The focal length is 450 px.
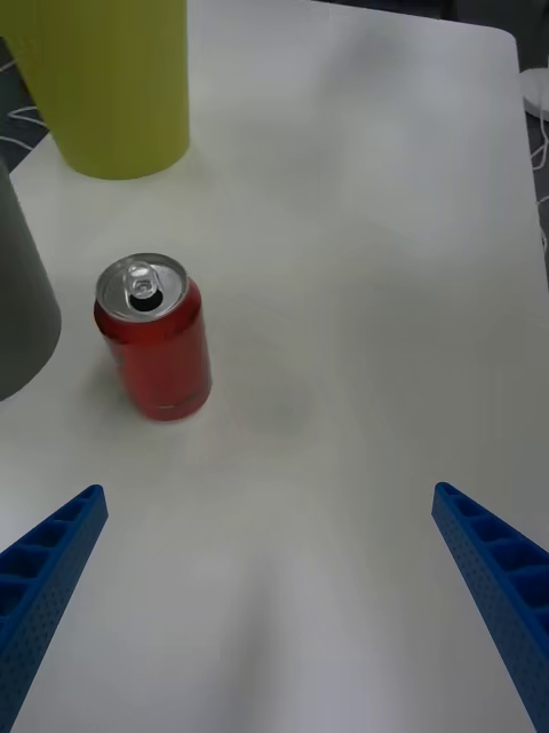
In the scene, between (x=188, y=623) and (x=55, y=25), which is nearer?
(x=188, y=623)

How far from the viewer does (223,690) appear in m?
0.27

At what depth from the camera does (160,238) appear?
18.58 inches

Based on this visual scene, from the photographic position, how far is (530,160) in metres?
0.58

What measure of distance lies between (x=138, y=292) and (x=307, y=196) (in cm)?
32.0

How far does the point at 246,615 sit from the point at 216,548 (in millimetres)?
47

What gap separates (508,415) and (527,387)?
37mm

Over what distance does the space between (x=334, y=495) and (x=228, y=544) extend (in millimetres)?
85

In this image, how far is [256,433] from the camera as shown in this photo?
1.176ft

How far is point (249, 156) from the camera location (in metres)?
0.56

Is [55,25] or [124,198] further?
[124,198]

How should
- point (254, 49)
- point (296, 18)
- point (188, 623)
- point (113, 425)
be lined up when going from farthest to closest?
point (296, 18) > point (254, 49) > point (113, 425) > point (188, 623)

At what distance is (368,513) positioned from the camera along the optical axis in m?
0.33

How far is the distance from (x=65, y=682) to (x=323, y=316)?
333 millimetres

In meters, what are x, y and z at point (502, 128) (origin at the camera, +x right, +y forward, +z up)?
(0.320, 0.619, 0.334)

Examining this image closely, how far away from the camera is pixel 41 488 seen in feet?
1.07

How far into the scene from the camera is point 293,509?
1.078 feet

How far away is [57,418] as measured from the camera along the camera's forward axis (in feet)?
1.17

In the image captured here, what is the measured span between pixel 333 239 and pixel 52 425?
1.077 feet

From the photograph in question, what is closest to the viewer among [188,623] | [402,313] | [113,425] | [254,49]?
[188,623]

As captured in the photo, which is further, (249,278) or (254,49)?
(254,49)

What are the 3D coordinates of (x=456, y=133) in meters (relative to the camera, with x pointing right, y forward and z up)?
(0.251, 0.607, 0.321)

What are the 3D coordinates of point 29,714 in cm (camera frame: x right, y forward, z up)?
(-14.1, 25.8, -20.0)
